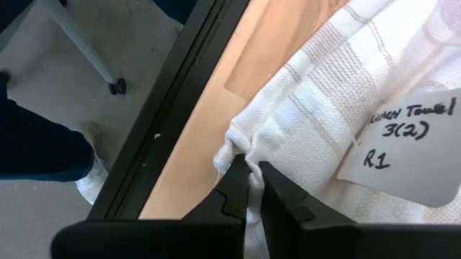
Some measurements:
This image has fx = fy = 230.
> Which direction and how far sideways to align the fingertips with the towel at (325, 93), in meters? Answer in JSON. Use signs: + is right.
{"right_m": 0.033}
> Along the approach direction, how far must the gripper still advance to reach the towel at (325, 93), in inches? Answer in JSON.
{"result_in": 0.5}
